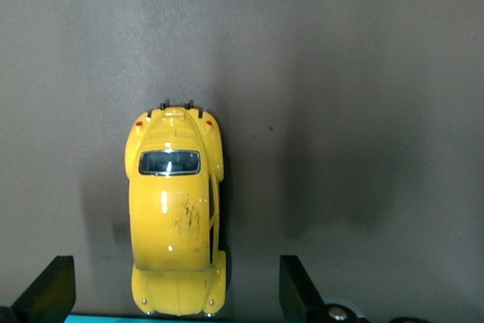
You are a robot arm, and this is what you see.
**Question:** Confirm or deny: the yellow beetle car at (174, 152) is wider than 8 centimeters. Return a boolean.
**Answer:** False

